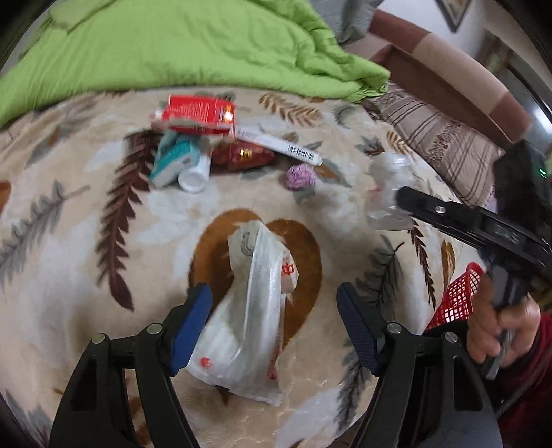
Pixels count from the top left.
Estimate the distance from the camera to pixel (304, 81).
(A) 291 mm
(B) 468 mm
Answer:
(B) 468 mm
Tell me the distance from the viewpoint to the white bottle at (197, 174).
(A) 184 mm
(B) 262 mm
Answer:
(A) 184 mm
How far is pixel (336, 354) from me, looking through this camera?
(A) 146 mm
(B) 222 mm
(C) 337 mm
Answer:
(A) 146 mm
Which object lies further away from the lens, the red carton at (200, 114) or the barcode at (283, 146)?
(A) the barcode
(B) the red carton
Answer:
(A) the barcode
Give me the range from the camera to the teal box at (176, 157).
(A) 288 mm
(B) 495 mm
(C) 98 mm
(D) 168 mm
Answer:
(D) 168 mm
checking depth order, pixel (208, 373) or the purple crumpled ball at (301, 176) nearer the camera?
(A) the purple crumpled ball at (301, 176)
(B) pixel (208, 373)
Answer:
(B) pixel (208, 373)
How much distance separates the camera from the dark red wrapper at (245, 155)?
(A) 217 mm
(B) 449 mm
Answer:
(A) 217 mm
Who's farther from the camera here, pixel (120, 91) or pixel (197, 239)?
(A) pixel (197, 239)
(B) pixel (120, 91)
Answer:
(B) pixel (120, 91)
